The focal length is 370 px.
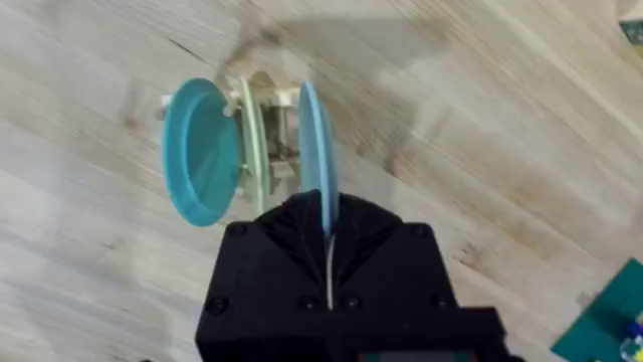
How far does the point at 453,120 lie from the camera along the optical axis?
0.377 meters

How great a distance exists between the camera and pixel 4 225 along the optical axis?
34.9cm

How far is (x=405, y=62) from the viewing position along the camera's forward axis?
35.3 cm

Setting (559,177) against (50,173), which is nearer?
(50,173)

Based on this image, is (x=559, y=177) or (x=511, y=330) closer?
(x=559, y=177)

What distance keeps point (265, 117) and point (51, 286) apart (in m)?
0.280

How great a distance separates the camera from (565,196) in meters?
0.424

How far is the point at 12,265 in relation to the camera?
0.362 m

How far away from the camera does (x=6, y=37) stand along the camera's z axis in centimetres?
30.2

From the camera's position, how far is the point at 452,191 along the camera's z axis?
40.2 cm

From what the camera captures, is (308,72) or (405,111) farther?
(405,111)

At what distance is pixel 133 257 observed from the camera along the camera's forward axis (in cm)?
37.6

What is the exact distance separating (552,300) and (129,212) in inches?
20.06

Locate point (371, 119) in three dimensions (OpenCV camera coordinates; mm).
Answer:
(45, -56, 365)

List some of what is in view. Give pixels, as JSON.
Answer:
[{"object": "rack", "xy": [263, 136]}]

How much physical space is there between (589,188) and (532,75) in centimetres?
15.9

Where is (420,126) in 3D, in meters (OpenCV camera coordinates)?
(0.096, -0.050, 0.374)

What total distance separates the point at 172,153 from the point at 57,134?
164 mm
